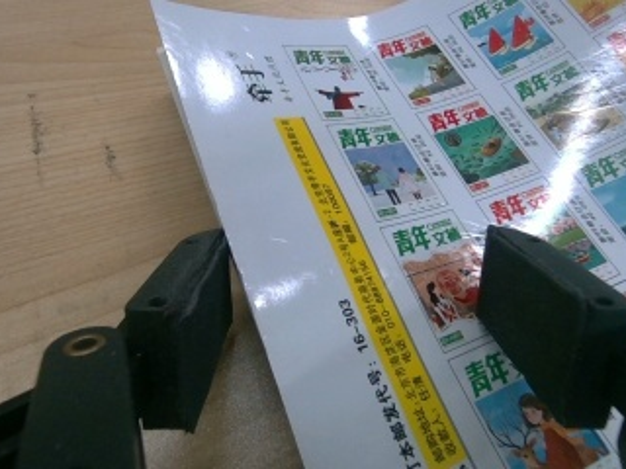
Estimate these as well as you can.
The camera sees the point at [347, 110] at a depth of 0.12 meters.
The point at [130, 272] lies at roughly 0.12 meters from the camera.
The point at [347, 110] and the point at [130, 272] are 0.08 meters apart.
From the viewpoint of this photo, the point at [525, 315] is 0.08 meters away.
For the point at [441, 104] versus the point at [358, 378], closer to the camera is the point at [358, 378].
